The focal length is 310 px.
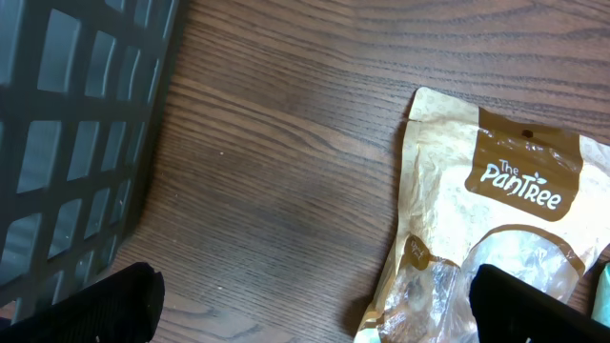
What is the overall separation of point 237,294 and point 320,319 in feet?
0.222

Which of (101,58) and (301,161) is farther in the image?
(301,161)

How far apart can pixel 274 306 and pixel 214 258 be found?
5.9cm

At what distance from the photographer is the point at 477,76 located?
0.696 ft

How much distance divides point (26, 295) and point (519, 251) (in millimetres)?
267

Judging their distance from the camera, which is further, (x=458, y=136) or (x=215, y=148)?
(x=215, y=148)

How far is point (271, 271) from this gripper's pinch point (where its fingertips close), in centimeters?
15.1

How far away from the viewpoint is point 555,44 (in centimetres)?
20.7

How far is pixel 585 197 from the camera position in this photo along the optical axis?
0.194 metres

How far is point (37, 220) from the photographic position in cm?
11.6

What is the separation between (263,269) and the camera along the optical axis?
23.8 cm

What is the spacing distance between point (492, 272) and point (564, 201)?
15.7cm

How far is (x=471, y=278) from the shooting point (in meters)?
0.202

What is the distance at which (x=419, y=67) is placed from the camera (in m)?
0.213

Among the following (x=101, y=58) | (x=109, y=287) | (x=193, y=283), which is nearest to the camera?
(x=109, y=287)

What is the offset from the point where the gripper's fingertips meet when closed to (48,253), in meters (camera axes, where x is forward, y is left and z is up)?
(0.034, 0.108, -0.001)

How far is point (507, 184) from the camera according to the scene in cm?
19.2

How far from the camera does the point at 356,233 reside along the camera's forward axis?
231mm

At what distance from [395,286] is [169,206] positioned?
0.174 m

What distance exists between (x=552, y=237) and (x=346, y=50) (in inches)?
7.29

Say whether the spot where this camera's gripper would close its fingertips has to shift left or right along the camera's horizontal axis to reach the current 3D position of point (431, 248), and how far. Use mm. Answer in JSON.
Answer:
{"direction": "right", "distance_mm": 79}

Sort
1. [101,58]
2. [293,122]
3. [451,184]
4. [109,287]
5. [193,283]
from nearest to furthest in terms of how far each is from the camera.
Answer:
[109,287], [101,58], [451,184], [293,122], [193,283]

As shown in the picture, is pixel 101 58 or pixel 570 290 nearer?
pixel 101 58

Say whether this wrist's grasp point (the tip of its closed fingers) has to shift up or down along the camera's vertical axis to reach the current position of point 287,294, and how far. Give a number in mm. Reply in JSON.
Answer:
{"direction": "down", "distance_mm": 61}

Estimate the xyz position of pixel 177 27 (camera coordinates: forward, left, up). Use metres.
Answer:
(0.211, 0.088, 0.100)

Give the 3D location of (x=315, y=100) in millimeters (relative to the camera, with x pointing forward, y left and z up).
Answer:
(220, -6, 51)

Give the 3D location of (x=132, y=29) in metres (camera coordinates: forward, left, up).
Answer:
(0.140, 0.079, 0.065)
